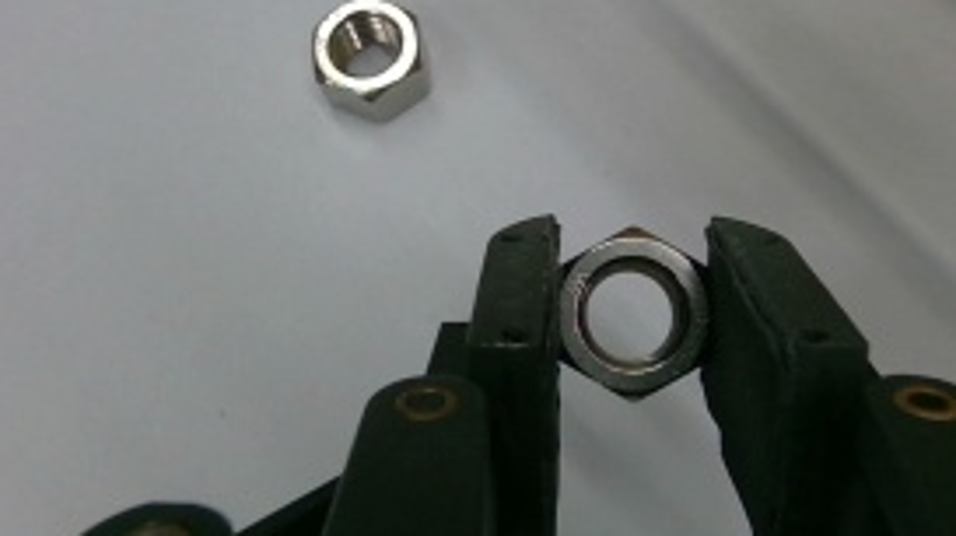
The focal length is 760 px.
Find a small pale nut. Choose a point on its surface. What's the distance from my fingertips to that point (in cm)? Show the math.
Where the fingertips would meet: pixel (629, 279), depth ≈ 11.2 cm
Small pale nut: pixel (376, 92), depth ≈ 14.6 cm
Ahead = object depth − fingertip depth = 14.6 − 11.2 = 3.4 cm
Right of the fingertips ≈ -4.6 cm
Down from the fingertips ≈ -3.4 cm
Straight-line distance = √(ahead² + right² + down²) = √(3.4² + (-4.6)² + (-3.4)²) = 6.7 cm
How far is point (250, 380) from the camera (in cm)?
14.1
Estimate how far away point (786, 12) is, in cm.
16.3
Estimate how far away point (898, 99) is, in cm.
15.7
